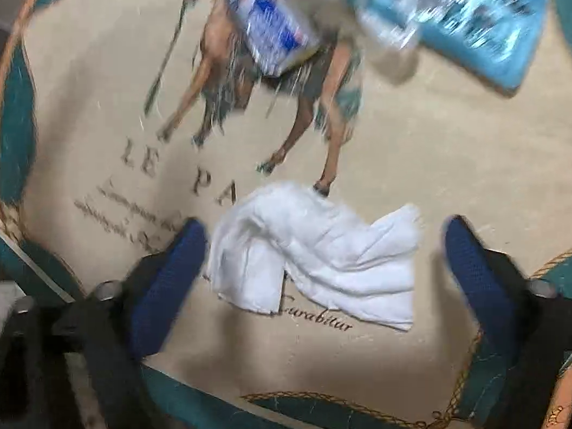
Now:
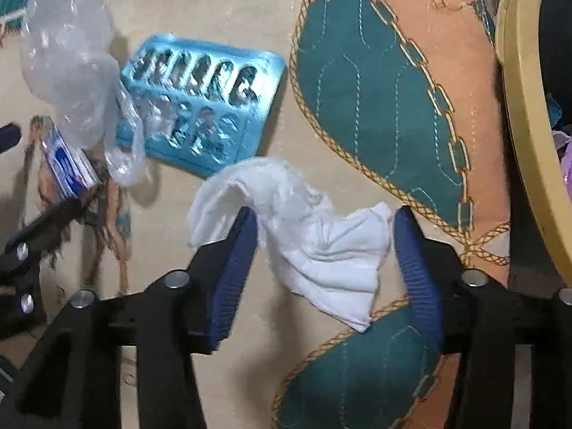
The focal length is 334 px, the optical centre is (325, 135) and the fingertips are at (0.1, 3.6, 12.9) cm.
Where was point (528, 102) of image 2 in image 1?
out of view
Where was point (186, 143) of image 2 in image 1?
[457, 32]
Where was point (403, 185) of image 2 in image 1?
out of view
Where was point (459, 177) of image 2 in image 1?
out of view
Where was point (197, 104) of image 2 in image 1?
out of view
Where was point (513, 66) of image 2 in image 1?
out of view
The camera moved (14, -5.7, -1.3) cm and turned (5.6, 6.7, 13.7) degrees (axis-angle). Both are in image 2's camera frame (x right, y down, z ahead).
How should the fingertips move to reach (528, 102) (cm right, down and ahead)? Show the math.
Match in image 1: out of view, so can't triangulate
Estimated depth ≈ 14.0 cm
Right of the camera ≈ 9.9 cm
Down from the camera ≈ -1.6 cm
From the fingertips = (right, down, depth) − fingertips = (9.9, -1.6, 14.0) − (0.1, 3.6, 12.9) = (9.8, -5.2, 1.1) cm
Between the fingers? no
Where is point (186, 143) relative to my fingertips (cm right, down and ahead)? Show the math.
Match in image 1: (457, 32)
Lens distortion: too large to triangulate
Estimated depth ≈ 16.1 cm
Right of the camera ≈ -7.1 cm
Down from the camera ≈ 0.4 cm
From the fingertips = (right, down, depth) − fingertips = (-7.1, 0.4, 16.1) − (0.1, 3.6, 12.9) = (-7.2, -3.2, 3.2) cm
Between the fingers? no
